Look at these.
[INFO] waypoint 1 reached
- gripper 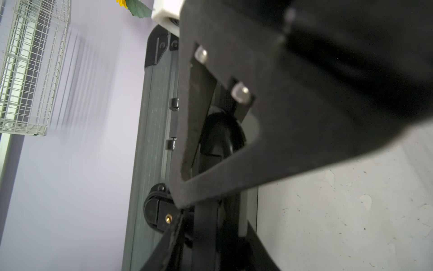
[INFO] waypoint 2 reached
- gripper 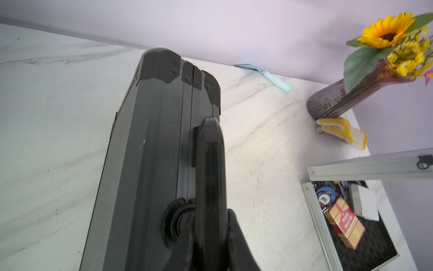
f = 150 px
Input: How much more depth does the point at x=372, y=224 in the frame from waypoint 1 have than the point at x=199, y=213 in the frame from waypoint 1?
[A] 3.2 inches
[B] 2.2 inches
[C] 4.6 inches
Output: [C] 4.6 inches
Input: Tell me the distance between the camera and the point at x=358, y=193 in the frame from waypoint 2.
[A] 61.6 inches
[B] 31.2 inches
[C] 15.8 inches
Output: [C] 15.8 inches
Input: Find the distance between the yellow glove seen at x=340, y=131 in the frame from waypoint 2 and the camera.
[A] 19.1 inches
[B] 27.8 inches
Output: [A] 19.1 inches
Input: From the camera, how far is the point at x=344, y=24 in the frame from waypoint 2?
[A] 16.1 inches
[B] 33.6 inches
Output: [A] 16.1 inches
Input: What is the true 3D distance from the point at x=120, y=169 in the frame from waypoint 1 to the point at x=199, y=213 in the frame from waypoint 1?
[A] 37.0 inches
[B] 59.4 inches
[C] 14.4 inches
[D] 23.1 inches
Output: [D] 23.1 inches
